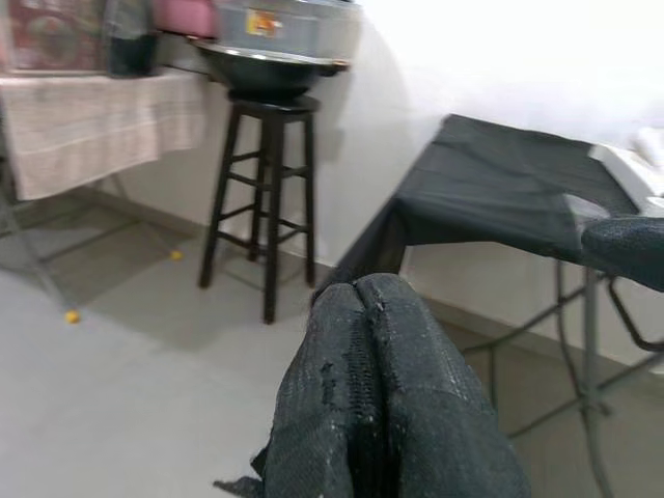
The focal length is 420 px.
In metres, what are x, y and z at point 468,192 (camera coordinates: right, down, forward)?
(0.174, -0.074, 0.571)

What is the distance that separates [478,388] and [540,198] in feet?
1.941

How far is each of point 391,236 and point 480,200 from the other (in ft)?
0.407

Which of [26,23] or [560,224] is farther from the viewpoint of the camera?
[26,23]

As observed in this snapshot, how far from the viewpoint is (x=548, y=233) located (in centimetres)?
49.0

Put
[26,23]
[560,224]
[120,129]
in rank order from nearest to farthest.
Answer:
1. [560,224]
2. [26,23]
3. [120,129]

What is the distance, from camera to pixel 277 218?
1183 mm

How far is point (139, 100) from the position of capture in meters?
0.999

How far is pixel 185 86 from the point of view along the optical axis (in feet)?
3.690

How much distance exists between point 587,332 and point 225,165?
97.4 centimetres

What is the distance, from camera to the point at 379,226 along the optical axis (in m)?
0.529

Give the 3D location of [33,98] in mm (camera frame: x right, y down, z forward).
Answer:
(-581, -283, 801)

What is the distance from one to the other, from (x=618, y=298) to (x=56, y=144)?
120.2 cm

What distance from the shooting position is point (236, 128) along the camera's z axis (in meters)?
1.157

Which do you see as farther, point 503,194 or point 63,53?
point 63,53

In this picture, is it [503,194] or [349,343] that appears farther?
[503,194]

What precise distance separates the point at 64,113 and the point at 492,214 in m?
0.851

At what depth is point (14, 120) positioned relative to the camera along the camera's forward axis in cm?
78.3

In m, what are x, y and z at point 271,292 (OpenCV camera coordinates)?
(-0.203, 0.132, 1.258)

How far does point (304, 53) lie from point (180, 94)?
0.355 m

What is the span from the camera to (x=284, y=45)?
1014 millimetres

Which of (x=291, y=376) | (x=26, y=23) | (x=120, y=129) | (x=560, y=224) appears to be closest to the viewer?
(x=291, y=376)

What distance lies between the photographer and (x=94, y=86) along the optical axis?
2.930 ft
